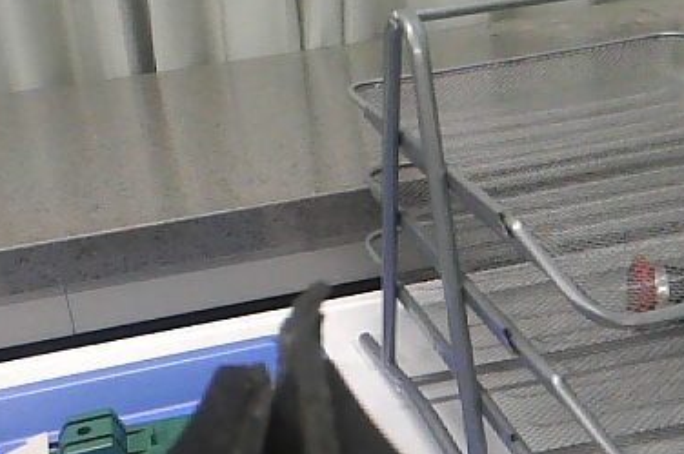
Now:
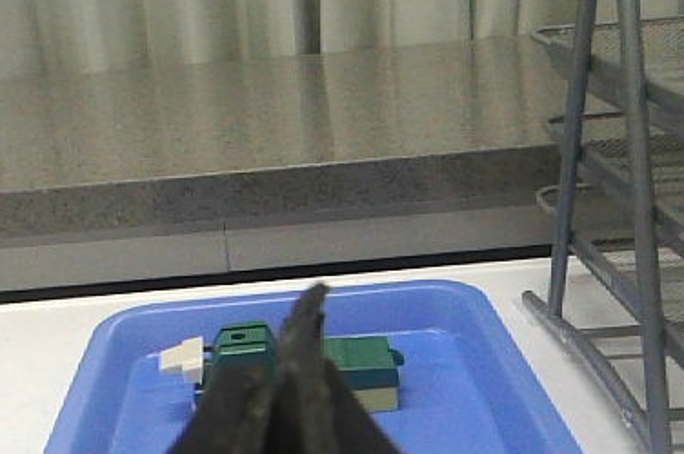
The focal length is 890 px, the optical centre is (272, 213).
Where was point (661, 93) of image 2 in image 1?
[459, 187]
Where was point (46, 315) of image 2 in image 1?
out of view
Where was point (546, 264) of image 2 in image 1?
[382, 298]
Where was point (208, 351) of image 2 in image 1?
[54, 447]
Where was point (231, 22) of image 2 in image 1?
[61, 46]
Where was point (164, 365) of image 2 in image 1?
out of view
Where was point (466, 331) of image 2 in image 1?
hidden
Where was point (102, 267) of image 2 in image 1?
out of view
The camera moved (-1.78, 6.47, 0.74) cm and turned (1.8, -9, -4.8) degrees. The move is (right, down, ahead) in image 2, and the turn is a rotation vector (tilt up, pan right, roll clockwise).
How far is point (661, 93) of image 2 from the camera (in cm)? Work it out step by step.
Same point in image 1: (459, 187)
Lens distortion: small
Without the rotation = (459, 187) rotated by (-1.8, 9, 4.8) degrees = (611, 237)
Shift in y = 237 − 93 = 144 px
Pixels from centre = 237 − 213 = 24 px
Depth = (focal length × move down − pixels from centre × move ahead) ÷ shift = (890 × 6.47 − 24 × 0.74) ÷ 144 = (5758.3 − 17.76) ÷ 144 = 5740.54 ÷ 144 = 39.9 cm
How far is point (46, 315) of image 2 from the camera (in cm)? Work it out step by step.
Same point in image 1: out of view, so can't triangulate
Depth ≈ 69.6 cm
